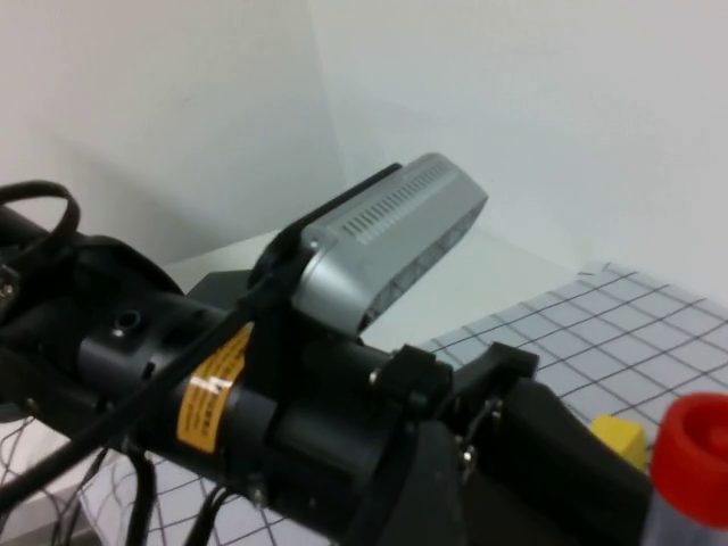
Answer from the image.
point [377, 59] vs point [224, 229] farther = point [224, 229]
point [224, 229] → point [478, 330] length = 65 cm
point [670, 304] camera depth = 68 cm
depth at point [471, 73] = 85 cm
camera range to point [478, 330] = 72 cm
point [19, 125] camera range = 100 cm
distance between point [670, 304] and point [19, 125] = 89 cm
